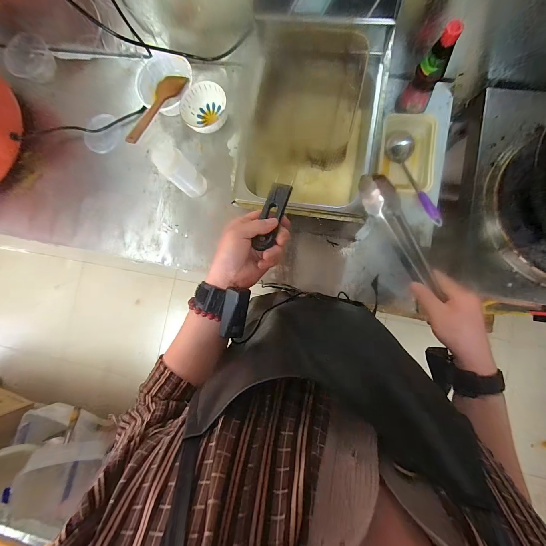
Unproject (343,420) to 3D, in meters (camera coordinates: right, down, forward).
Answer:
(0.057, 0.119, 0.209)

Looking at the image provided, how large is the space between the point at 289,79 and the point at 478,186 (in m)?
0.527

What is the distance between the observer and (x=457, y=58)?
0.637m

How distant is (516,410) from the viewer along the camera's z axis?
1449mm

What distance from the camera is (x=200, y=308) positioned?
1.189ft

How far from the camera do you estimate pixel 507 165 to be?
2.054ft

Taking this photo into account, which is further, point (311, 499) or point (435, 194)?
point (435, 194)

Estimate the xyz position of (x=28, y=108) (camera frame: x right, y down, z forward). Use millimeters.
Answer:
(-798, -536, 842)

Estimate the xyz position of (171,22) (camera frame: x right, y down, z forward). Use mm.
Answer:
(-268, -665, 685)

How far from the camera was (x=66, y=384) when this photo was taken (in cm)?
150.6

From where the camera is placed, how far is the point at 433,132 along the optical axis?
62.6cm

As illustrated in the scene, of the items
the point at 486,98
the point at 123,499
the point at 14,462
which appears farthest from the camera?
the point at 14,462

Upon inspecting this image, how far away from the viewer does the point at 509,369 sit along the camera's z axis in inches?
58.18

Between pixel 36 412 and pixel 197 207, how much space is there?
142.7 centimetres

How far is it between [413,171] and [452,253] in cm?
25.3

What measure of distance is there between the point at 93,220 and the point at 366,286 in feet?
2.693

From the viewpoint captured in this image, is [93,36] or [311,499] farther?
[93,36]

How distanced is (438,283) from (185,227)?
61.3cm

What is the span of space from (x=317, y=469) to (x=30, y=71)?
1290 millimetres

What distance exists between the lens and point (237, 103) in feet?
2.534

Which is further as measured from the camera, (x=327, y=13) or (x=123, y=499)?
(x=327, y=13)

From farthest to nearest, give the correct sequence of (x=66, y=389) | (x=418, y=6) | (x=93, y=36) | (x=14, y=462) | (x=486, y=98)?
1. (x=66, y=389)
2. (x=14, y=462)
3. (x=93, y=36)
4. (x=486, y=98)
5. (x=418, y=6)

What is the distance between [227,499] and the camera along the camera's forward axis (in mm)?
155
